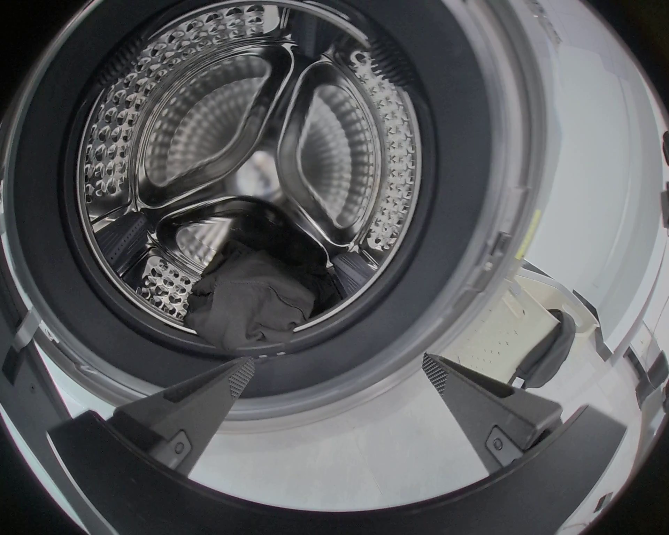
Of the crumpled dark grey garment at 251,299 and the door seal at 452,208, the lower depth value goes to the door seal.
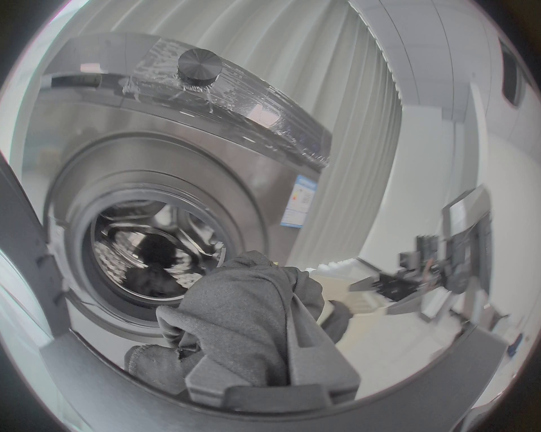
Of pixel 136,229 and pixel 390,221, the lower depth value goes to pixel 136,229.
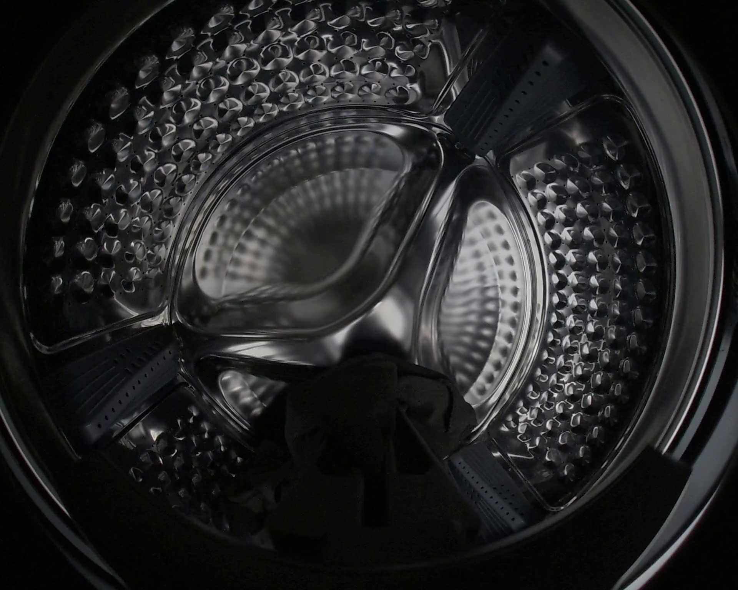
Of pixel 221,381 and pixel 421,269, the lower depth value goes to pixel 421,269.
